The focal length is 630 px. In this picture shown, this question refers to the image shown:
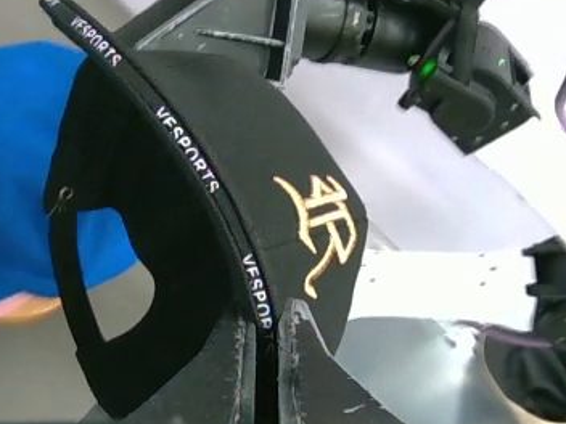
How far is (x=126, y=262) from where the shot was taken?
0.489 meters

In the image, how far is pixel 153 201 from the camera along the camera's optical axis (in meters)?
0.217

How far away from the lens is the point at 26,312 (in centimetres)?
55.3

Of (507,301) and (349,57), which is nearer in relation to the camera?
(349,57)

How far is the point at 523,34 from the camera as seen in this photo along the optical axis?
75.5cm

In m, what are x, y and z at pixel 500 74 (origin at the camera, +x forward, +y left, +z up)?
(0.428, -0.146, 0.092)

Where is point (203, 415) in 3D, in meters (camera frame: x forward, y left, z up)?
(0.080, 0.010, -0.026)

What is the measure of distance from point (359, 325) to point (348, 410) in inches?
30.51

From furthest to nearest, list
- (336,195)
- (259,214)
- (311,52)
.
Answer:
(311,52) > (336,195) > (259,214)

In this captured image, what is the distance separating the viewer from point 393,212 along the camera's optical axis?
95.0cm

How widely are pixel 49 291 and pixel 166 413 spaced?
1.322 ft

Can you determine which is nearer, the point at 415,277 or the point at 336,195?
the point at 336,195

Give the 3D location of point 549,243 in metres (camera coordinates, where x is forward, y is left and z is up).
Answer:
(0.589, -0.248, -0.029)

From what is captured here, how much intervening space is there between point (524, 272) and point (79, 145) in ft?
1.546

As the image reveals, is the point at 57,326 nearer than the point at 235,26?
No

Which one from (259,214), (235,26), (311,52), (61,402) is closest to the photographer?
(259,214)

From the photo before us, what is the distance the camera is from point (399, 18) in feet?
1.348

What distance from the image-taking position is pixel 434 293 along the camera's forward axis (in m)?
0.587

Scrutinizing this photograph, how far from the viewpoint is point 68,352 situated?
0.587 meters

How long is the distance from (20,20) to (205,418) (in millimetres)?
800

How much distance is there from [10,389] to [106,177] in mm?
402

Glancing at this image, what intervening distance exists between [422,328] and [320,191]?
73.1 cm

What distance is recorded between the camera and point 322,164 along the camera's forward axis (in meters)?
0.242
